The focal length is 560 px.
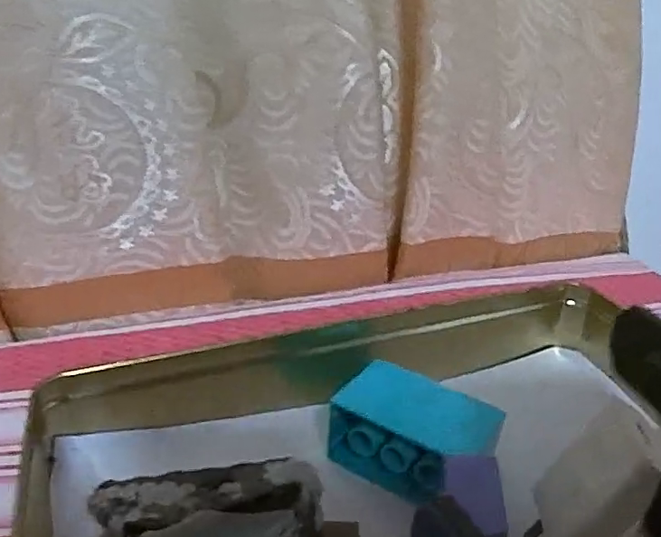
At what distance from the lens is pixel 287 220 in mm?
365

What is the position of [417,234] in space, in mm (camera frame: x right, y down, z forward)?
(63, -25, 394)

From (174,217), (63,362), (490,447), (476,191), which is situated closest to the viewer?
(490,447)

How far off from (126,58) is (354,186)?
6.45 inches

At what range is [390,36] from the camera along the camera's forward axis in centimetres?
33.0

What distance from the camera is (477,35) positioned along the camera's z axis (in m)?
0.34

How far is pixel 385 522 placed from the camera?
196mm

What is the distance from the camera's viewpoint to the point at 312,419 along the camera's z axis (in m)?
0.25

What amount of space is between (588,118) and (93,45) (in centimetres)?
36.5

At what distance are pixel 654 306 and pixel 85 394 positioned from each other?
414 mm

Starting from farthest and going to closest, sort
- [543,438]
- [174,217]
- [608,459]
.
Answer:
[174,217]
[543,438]
[608,459]

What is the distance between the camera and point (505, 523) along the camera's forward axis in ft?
0.49

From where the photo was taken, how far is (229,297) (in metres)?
0.37

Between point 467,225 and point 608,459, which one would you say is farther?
point 467,225

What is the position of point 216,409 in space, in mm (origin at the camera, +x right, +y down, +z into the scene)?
(-50, 63, 236)

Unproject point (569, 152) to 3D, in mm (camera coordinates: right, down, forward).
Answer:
(199, -97, 418)

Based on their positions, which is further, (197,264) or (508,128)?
(508,128)

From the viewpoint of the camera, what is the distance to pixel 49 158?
28.7 cm

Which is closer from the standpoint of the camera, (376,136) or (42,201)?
(42,201)

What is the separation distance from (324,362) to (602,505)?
141 mm

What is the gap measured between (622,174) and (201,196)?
36.9cm

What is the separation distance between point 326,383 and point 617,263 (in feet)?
1.16

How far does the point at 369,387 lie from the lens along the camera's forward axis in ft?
0.73
